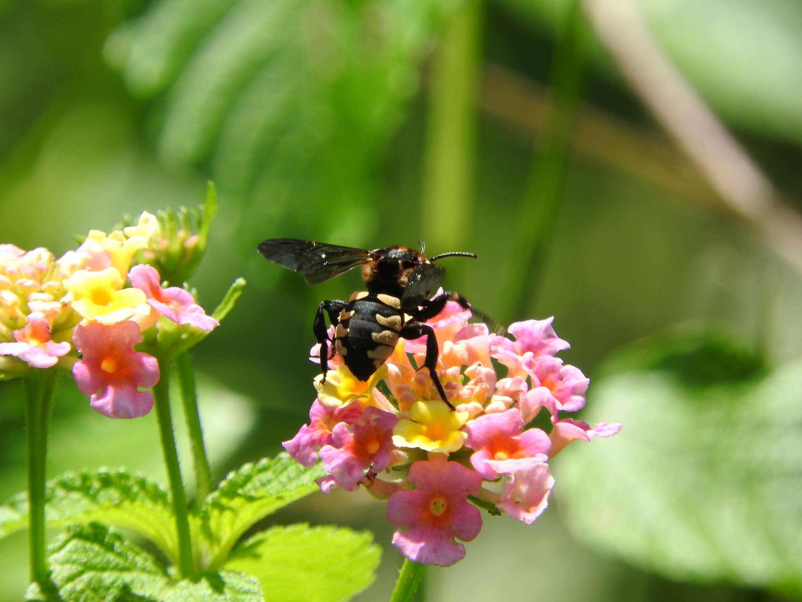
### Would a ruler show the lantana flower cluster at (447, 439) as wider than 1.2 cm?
yes

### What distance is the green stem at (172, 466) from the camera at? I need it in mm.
Maybe 126 mm.

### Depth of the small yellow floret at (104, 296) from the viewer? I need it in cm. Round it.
The small yellow floret at (104, 296) sits about 12 cm away.

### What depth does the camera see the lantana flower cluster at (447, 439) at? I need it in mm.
Somewhere near 120 mm.

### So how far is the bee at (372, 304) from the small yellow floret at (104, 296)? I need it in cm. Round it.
approx 3 cm

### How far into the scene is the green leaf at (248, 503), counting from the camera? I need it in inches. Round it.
5 in from the camera.

